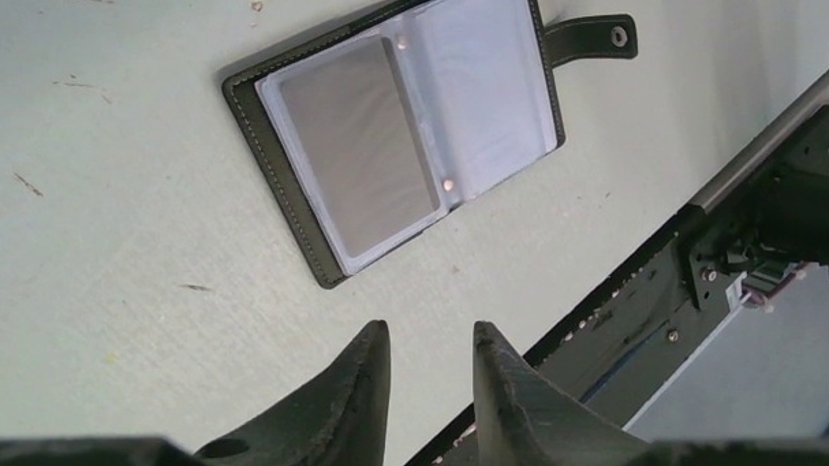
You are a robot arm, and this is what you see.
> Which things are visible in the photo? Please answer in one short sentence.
A dark stitched holder with clear plastic sleeves and a snap strap, a pale scuffed surface, dark gripper fingers and a dark metal frame are visible.
> Teleop check — nudging the hand 30 cm forward, would it still be short of the spot at pixel 358,151? Format: JSON
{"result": false}
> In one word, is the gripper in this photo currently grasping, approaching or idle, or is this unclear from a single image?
Unclear
> Which side would I find the card holder at pixel 400,123 on relative to my fingers, left or right? Format: JSON
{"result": "left"}
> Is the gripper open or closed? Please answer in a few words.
The gripper is open.
> How far do the fingertips need to slide left or right to match up with the spot at pixel 358,151, in centimetres? Format: JSON Positive means right.
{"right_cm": -3.2}
